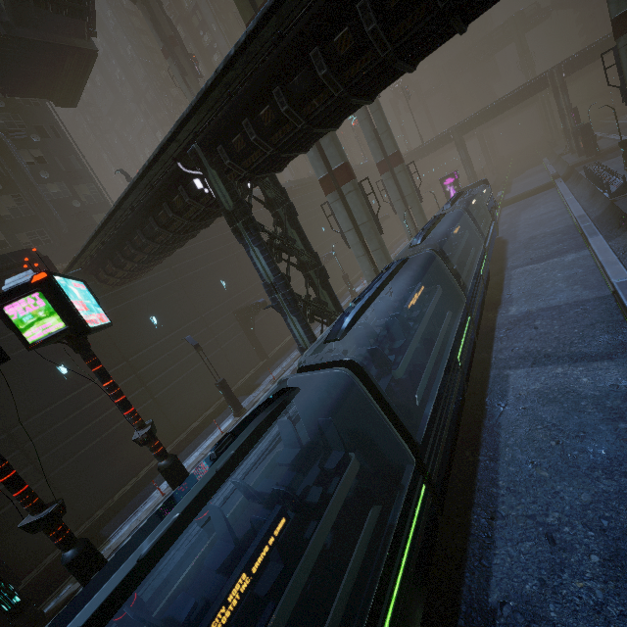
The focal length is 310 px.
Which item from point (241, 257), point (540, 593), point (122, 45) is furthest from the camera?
point (122, 45)

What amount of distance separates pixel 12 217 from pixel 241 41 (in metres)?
29.5

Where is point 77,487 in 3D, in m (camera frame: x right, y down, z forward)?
(-12.25, 9.04, 16.30)

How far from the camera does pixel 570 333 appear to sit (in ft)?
43.3

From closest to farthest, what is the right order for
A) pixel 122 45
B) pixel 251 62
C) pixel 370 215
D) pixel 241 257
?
pixel 251 62 → pixel 370 215 → pixel 241 257 → pixel 122 45

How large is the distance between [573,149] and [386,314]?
180 feet

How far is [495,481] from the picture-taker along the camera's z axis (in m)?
9.05

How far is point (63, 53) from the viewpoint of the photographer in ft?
71.4

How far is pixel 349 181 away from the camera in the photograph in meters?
18.6

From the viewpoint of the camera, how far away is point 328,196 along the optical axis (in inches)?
777

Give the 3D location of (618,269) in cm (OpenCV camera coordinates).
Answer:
(1401, -200, 1439)

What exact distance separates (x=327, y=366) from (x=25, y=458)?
55.6 feet

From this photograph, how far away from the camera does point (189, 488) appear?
4496 mm

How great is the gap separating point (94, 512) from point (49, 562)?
8.08 ft

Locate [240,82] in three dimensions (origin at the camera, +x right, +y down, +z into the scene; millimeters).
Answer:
(-2077, -6566, 8922)

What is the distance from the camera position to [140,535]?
13.3 ft

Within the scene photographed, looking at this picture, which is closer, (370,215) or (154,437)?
(154,437)

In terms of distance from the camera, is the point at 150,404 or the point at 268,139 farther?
the point at 150,404

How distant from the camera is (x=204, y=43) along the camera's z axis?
5053 centimetres

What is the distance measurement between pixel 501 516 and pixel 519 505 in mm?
584

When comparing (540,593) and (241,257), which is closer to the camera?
(540,593)

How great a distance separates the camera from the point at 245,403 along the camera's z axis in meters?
20.3

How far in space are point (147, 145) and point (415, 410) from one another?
79.4 metres
